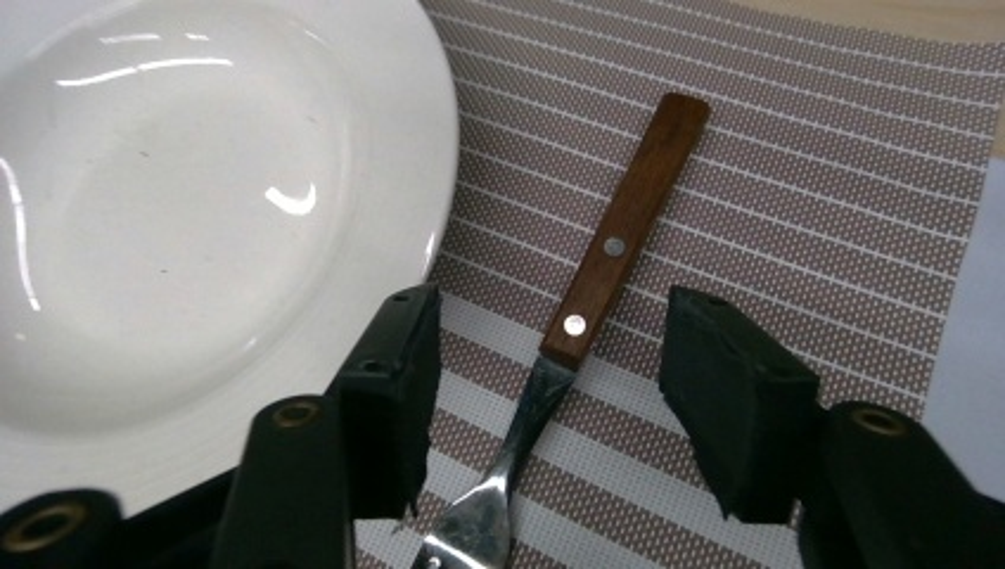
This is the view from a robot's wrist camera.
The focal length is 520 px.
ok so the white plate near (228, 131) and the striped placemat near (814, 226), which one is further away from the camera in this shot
The white plate

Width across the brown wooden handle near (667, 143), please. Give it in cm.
1.5 centimeters

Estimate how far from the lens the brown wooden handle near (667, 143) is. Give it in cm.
16.6 centimeters

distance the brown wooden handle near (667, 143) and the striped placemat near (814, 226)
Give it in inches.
2.1 inches

